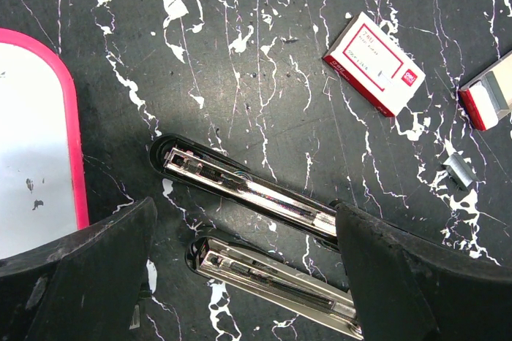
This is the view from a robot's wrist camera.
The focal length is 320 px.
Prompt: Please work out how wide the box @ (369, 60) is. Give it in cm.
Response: 4.1 centimetres.

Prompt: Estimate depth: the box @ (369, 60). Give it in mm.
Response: 222 millimetres.

